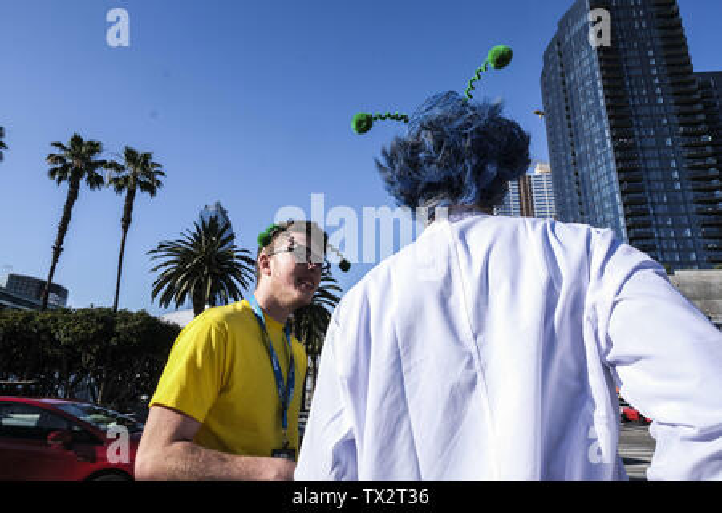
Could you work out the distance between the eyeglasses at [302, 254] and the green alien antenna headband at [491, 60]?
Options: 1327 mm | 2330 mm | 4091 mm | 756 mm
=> 756 mm
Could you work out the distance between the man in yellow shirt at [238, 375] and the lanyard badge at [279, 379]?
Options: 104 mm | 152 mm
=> 152 mm
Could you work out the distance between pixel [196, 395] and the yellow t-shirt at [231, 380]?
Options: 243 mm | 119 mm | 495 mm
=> 119 mm
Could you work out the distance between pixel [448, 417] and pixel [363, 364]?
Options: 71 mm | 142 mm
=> 142 mm
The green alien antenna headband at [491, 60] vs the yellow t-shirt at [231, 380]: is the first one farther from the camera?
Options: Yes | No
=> No
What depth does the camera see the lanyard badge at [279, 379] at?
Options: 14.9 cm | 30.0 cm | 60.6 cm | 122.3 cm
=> 122.3 cm
